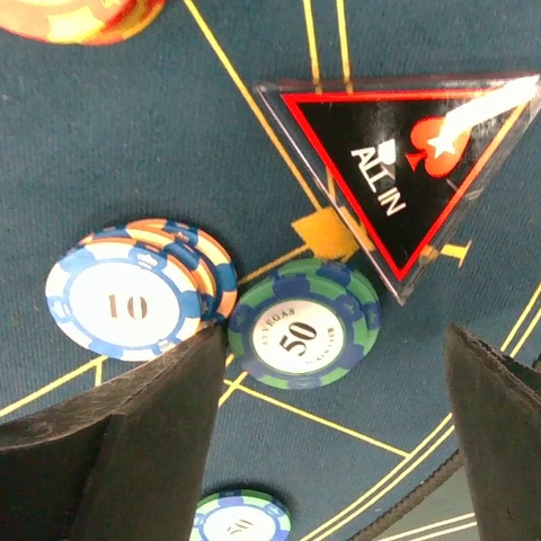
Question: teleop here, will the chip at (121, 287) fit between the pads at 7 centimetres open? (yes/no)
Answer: Yes

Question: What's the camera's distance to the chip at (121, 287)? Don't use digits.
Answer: Thirteen centimetres

